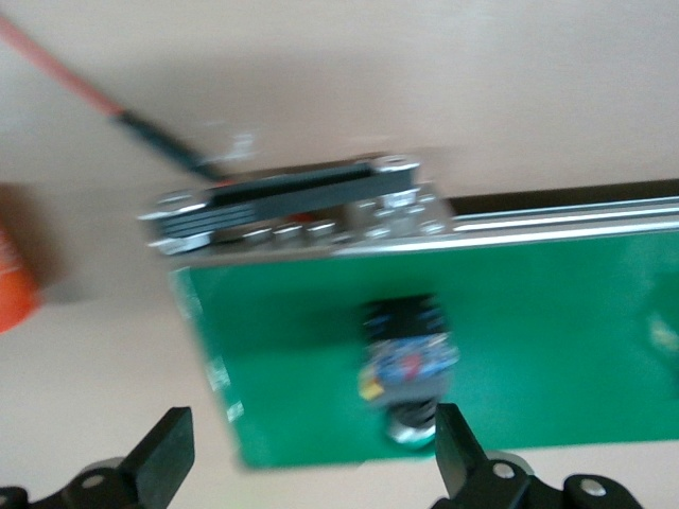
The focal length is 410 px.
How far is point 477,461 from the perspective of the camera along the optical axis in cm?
11.4

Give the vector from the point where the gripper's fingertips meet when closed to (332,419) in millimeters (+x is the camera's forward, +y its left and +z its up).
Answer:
(71, -4, -30)

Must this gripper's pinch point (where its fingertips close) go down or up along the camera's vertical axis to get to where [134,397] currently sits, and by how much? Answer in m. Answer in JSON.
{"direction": "down", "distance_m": 0.048}

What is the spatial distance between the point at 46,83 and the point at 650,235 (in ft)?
0.983

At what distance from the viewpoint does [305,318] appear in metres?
0.201

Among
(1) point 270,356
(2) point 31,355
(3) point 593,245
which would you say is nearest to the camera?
(3) point 593,245

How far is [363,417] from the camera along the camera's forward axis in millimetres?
234

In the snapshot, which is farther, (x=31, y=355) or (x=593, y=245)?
(x=31, y=355)

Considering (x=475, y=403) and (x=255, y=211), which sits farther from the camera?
(x=475, y=403)

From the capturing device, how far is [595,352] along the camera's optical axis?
21.1 cm

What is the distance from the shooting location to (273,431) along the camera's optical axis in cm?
24.2

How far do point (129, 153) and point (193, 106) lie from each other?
0.154 ft

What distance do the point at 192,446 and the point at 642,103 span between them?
27.0 centimetres

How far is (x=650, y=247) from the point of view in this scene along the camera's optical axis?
18.2 cm

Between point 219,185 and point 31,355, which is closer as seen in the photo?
point 219,185

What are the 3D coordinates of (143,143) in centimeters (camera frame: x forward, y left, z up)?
(22.4, 10.9, 6.3)

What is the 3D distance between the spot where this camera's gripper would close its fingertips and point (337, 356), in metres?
0.051

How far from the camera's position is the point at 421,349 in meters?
0.186

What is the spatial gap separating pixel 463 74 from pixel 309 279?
130 millimetres

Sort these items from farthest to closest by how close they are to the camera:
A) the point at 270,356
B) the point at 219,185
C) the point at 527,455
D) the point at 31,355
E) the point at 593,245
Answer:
1. the point at 527,455
2. the point at 31,355
3. the point at 219,185
4. the point at 270,356
5. the point at 593,245

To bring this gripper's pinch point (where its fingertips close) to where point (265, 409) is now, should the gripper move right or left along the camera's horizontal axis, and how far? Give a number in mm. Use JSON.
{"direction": "left", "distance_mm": 34}

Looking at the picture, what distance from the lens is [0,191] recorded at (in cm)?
23.8

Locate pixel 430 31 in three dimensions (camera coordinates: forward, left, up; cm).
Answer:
(19.8, -4.2, 11.0)

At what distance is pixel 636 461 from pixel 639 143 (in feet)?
1.011

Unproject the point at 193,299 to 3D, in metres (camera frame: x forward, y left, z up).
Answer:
(0.197, 0.072, -0.019)

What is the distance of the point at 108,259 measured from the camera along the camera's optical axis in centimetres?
26.2

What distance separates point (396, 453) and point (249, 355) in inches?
4.35
